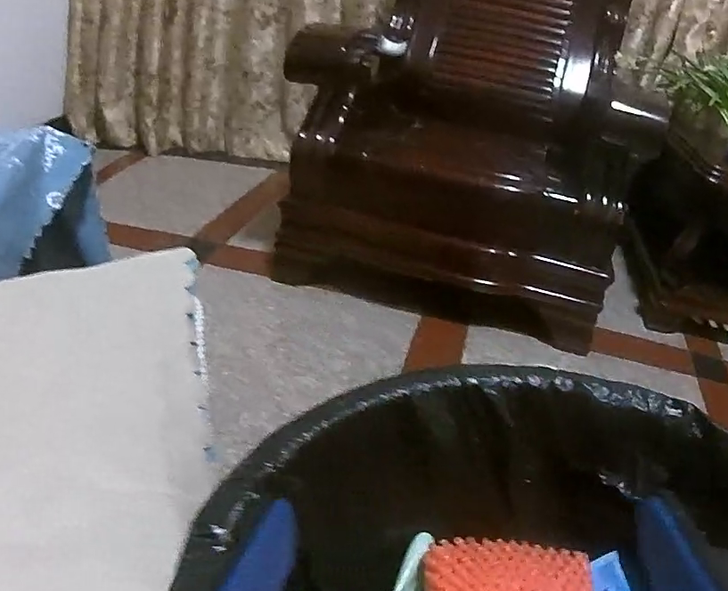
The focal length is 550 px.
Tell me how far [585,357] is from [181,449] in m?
1.09

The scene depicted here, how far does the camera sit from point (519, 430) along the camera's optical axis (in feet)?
1.08

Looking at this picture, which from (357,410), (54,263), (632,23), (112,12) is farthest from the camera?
(112,12)

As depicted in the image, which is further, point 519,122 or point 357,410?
point 519,122

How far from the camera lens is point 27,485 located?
26.4cm

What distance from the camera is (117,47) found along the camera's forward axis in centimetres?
202.7

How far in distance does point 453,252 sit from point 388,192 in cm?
19.6

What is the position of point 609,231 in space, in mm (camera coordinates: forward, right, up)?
(1085, 519, 146)

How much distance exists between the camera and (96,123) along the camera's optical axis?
7.279 feet

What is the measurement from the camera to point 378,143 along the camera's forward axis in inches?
49.51

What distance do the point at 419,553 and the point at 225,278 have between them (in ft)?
3.83

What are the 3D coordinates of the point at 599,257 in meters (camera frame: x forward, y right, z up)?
(1.117, 0.510, 0.091)

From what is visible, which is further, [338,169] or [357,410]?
[338,169]

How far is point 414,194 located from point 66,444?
3.207 feet

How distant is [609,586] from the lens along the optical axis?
27.7 centimetres

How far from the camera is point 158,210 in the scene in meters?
1.71

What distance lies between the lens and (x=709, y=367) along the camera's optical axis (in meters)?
1.21

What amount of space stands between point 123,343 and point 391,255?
0.91 metres

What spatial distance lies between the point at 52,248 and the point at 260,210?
3.052 ft

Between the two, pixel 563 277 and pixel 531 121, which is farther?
pixel 531 121

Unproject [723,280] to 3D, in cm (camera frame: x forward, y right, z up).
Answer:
(132.8, 102.2, 6.5)

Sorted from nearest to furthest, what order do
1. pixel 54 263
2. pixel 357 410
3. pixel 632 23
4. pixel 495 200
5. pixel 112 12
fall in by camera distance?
pixel 357 410 → pixel 54 263 → pixel 495 200 → pixel 632 23 → pixel 112 12

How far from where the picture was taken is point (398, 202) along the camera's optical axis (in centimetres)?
119.7
